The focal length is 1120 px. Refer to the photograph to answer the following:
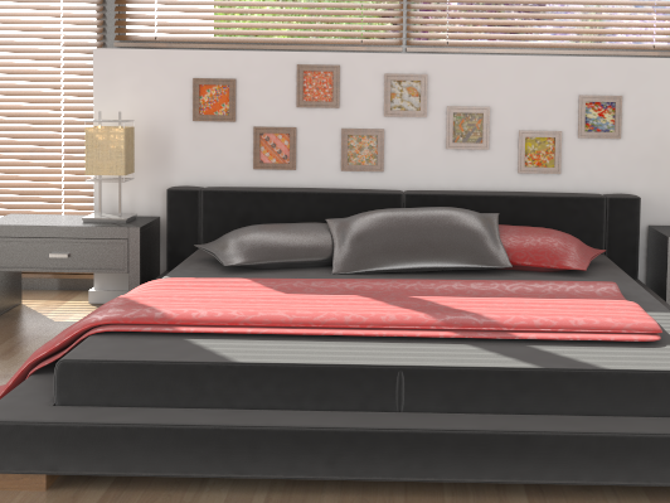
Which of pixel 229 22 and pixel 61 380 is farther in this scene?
pixel 229 22

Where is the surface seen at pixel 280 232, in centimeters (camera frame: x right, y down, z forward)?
(-22, -8, 461)

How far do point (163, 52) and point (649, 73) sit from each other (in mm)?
2265

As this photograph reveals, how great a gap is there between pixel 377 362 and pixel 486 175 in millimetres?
2329

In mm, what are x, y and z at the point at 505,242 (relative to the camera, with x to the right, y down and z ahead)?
(703, -36, 4575)

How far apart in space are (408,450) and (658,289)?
244 centimetres

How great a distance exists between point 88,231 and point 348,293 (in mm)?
1523

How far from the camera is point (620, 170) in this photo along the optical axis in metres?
5.15

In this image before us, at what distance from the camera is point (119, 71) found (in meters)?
5.23

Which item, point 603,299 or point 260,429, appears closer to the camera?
point 260,429

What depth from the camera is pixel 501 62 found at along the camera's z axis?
5.11 metres

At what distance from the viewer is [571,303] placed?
3598mm

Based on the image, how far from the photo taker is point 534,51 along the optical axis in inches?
210

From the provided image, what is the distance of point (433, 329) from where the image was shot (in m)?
3.34

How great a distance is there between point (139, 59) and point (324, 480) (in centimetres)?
279

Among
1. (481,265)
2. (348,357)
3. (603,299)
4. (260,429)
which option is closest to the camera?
(260,429)

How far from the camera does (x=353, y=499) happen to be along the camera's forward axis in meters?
2.90

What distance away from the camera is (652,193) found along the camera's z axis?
16.9ft

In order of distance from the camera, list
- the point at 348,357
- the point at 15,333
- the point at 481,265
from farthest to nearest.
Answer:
the point at 15,333, the point at 481,265, the point at 348,357

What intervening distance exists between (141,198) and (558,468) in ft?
9.76

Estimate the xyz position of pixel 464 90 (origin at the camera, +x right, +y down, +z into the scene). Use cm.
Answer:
(60, -75, 514)

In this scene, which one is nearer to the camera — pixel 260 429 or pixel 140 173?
pixel 260 429

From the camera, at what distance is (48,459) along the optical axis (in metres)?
2.93
